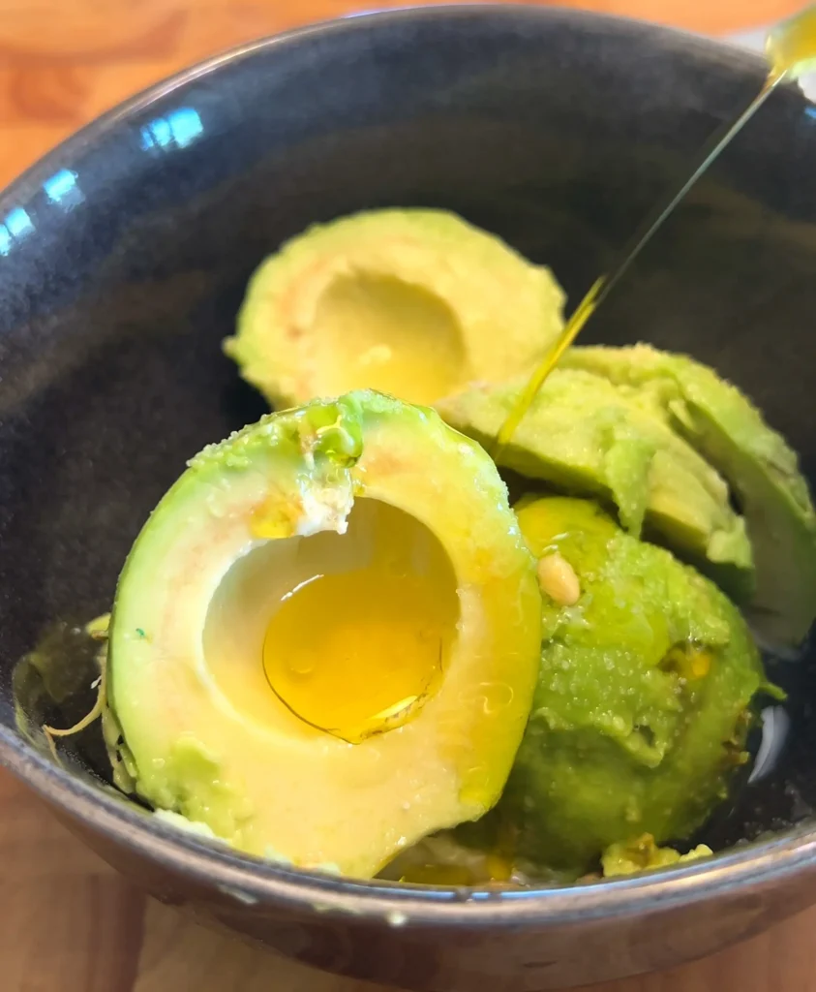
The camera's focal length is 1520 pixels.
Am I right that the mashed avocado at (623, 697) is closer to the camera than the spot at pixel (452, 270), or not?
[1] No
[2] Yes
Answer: [2] Yes
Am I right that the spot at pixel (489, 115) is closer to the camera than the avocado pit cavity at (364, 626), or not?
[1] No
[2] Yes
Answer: [1] No
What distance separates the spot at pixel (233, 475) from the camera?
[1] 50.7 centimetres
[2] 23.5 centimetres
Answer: [2] 23.5 centimetres
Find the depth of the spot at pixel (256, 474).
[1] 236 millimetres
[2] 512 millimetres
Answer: [1] 236 millimetres
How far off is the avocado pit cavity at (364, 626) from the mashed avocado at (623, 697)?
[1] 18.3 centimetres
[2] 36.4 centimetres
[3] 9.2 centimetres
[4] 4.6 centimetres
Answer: [4] 4.6 centimetres
